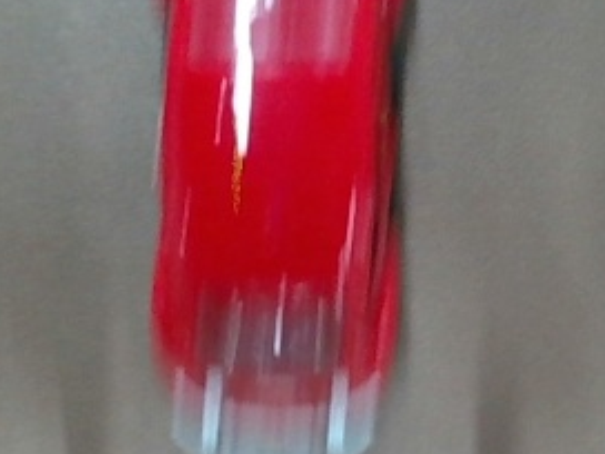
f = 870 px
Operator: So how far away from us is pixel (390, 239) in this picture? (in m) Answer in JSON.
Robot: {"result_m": 0.169}
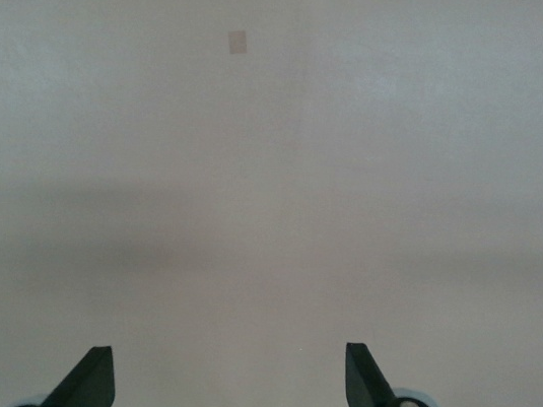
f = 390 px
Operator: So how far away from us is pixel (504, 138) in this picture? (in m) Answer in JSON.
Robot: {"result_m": 0.573}
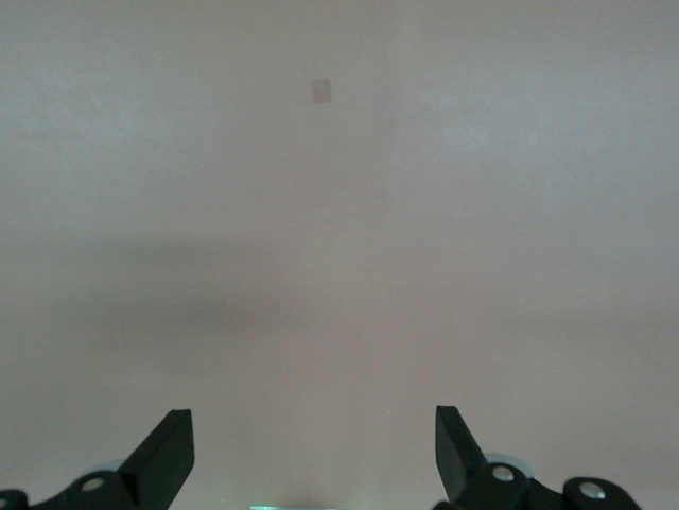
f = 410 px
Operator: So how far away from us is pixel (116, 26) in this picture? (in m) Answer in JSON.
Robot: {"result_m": 0.515}
